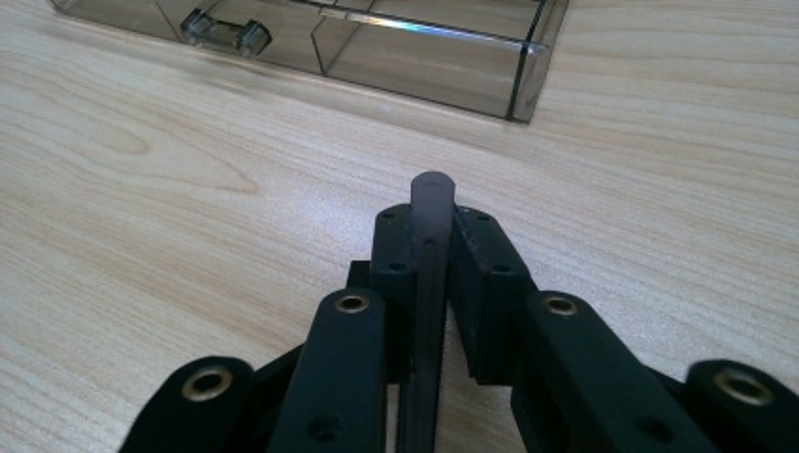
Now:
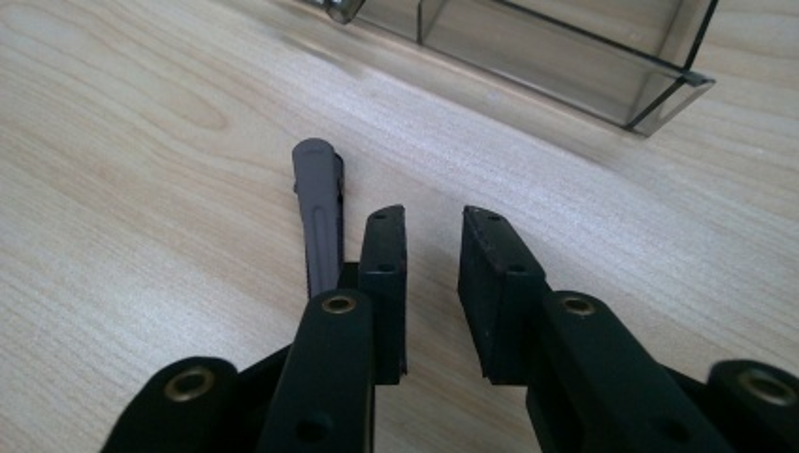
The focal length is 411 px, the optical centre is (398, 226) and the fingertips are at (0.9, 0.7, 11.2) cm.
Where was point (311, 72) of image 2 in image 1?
[229, 104]
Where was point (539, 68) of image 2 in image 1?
[428, 83]
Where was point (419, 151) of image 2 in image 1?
[327, 157]
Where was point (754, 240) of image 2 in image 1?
[639, 197]
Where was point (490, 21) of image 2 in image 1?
[385, 54]
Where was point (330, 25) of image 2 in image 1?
[249, 70]
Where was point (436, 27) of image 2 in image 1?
[338, 62]
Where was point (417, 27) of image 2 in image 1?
[319, 63]
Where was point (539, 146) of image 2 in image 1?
[431, 140]
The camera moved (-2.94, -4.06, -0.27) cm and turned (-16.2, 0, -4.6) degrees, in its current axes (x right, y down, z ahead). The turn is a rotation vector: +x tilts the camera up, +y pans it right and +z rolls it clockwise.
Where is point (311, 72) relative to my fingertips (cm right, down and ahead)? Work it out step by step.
In image 1: (229, 104)
Lens distortion: small
With the camera's turn undone = (229, 104) rotated by (16.2, 0, 4.6) degrees = (221, -54)
Shift in y = -54 - 72 = -126 px
Pixels from centre = -54 - 226 = -280 px
Depth = (focal length * move down - pixels from centre * move ahead) / shift = (411 * (-4.06) - (-280) * (-0.27)) / (-126) = (-1668.66 - 75.6) / (-126) = -1744.26 / (-126) = 13.8 cm
Right of the camera = (x - centre x) * depth / focal length = (311 - 398) * 13.8 / 411 = -2.9 cm
Down from the camera = (y - centre y) * depth / focal length = (72 - 226) * 13.8 / 411 = -5.2 cm
Offset = (right, down, depth) - fingertips = (-2.9, -5.2, 13.8) - (0.9, 0.7, 11.2) = (-3.8, -5.9, 2.6) cm
Would closing now pinch that exact spot? no
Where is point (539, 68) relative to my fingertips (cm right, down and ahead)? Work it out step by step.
In image 1: (428, 83)
Lens distortion: small
With the camera's turn undone = (428, 83) rotated by (16.2, 0, 4.6) degrees = (451, -62)
Shift in y = -62 - 68 = -130 px
Pixels from centre = -62 - 226 = -288 px
Depth = (focal length * move down - pixels from centre * move ahead) / shift = (411 * (-4.06) - (-288) * (-0.27)) / (-130) = (-1668.66 - 77.76) / (-130) = -1746.42 / (-130) = 13.4 cm
Right of the camera = (x - centre x) * depth / focal length = (539 - 398) * 13.4 / 411 = 4.6 cm
Down from the camera = (y - centre y) * depth / focal length = (68 - 226) * 13.4 / 411 = -5.2 cm
Offset = (right, down, depth) - fingertips = (4.6, -5.2, 13.4) - (0.9, 0.7, 11.2) = (3.7, -5.9, 2.2) cm
Would closing now pinch that exact spot? no
